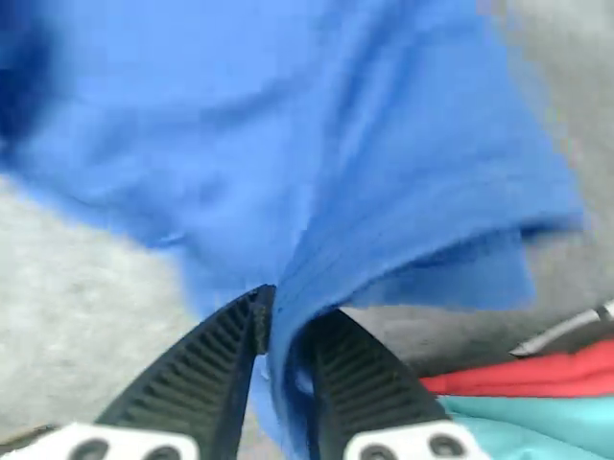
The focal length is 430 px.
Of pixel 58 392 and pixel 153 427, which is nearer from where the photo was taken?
pixel 153 427

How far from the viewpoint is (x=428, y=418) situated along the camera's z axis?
3.28 inches

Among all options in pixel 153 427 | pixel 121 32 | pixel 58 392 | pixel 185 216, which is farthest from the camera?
pixel 58 392

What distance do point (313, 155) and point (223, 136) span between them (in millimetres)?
38

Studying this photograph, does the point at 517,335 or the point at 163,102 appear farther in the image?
the point at 517,335

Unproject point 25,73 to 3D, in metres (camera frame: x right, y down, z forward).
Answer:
(-0.113, -0.061, 0.168)

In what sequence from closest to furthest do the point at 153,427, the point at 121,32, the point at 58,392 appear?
the point at 153,427
the point at 121,32
the point at 58,392

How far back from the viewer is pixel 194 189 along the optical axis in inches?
7.37

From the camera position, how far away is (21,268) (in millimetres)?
202

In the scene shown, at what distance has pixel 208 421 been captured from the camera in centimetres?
8.2

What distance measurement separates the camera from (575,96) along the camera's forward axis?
16.9 centimetres

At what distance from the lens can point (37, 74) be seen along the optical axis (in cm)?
16.9

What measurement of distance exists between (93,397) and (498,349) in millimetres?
217

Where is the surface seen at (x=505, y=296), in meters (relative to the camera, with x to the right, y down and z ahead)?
(0.090, 0.031, 0.207)

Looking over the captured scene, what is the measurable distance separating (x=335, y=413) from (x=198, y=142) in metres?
0.131

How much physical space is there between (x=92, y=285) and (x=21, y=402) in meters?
0.096

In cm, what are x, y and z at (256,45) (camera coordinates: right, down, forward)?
(-2.2, -7.0, 16.3)

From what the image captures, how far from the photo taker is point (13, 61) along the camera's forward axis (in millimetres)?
165

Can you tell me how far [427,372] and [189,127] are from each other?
16.9cm

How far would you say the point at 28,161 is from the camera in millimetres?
180

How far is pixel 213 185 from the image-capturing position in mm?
185

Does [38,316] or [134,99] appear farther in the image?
[38,316]

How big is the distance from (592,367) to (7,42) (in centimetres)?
26.5
